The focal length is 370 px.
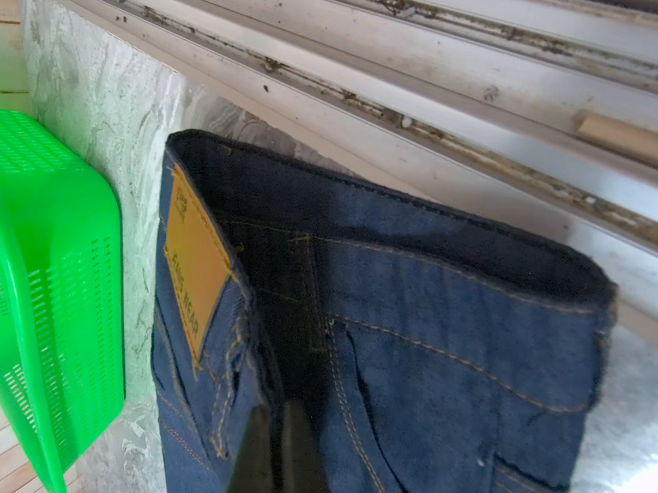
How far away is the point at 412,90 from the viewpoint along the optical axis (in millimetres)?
160

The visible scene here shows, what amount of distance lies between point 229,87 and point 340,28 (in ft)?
0.226

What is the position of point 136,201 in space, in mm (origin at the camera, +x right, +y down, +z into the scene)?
(-155, -33, 271)

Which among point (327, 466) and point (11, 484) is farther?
point (11, 484)

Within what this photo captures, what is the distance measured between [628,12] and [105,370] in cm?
43.7

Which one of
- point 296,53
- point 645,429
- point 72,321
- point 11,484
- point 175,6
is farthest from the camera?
point 11,484

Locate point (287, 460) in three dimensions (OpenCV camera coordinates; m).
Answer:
(-0.009, 0.040, 0.077)

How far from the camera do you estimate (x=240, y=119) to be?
0.188m

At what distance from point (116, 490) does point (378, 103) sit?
71.6 cm

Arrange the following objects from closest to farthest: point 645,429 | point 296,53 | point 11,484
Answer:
point 645,429 < point 296,53 < point 11,484

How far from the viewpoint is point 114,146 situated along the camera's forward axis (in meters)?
0.265

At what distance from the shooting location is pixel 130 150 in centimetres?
25.3

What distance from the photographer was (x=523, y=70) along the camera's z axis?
0.532 ft

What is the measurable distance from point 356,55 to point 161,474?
474 mm

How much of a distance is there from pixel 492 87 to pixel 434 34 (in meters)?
0.035

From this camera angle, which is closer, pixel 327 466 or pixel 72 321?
pixel 327 466

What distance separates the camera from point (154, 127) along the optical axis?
0.751ft

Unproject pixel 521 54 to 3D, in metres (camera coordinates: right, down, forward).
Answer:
(0.080, -0.077, 0.166)

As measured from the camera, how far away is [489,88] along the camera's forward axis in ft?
0.556

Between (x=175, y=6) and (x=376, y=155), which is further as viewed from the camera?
(x=175, y=6)

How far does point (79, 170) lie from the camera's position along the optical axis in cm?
26.8

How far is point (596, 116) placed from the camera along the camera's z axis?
0.156m

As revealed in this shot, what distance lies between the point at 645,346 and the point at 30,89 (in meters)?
0.470
